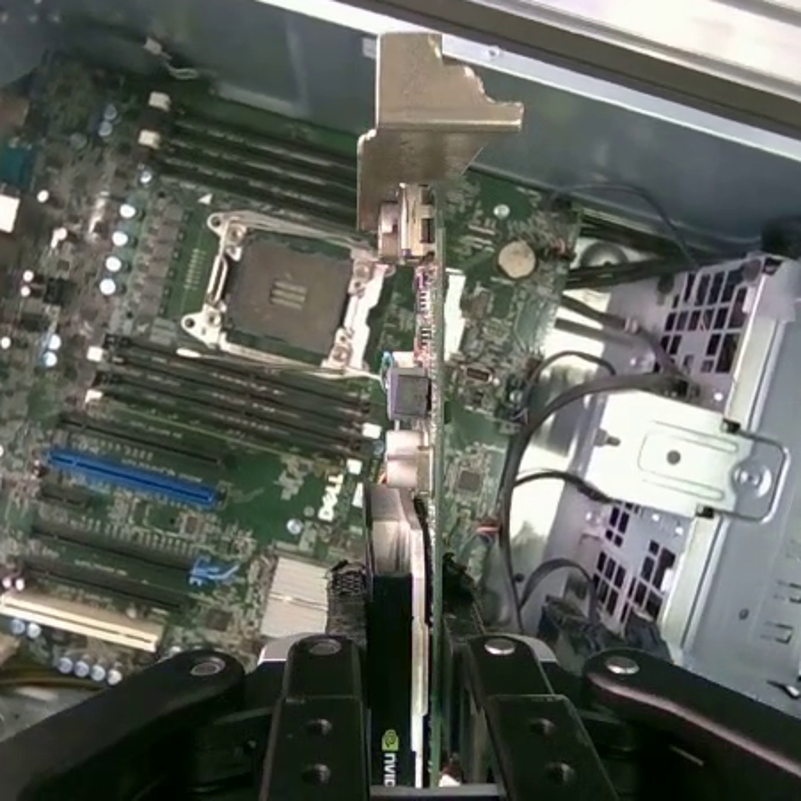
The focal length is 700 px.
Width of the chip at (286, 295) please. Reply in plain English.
The chip at (286, 295) is roughly 6.2 centimetres across.
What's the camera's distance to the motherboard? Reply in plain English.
Along the camera's viewing axis, the motherboard is 37.5 centimetres out.
